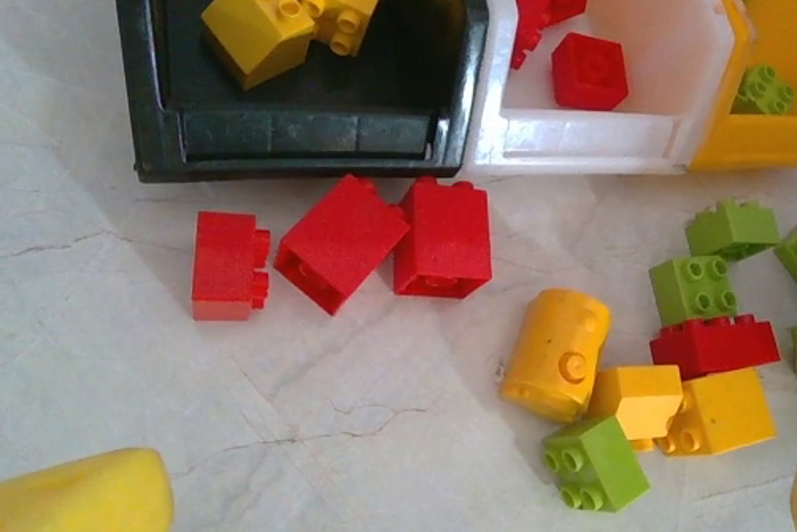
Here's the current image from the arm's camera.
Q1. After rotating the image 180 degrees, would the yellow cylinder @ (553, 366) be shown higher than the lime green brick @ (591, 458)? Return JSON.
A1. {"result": "no"}

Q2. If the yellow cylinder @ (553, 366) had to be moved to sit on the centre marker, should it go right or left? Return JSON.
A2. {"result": "left"}

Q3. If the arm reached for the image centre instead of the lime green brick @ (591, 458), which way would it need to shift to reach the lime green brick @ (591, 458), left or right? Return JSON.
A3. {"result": "right"}

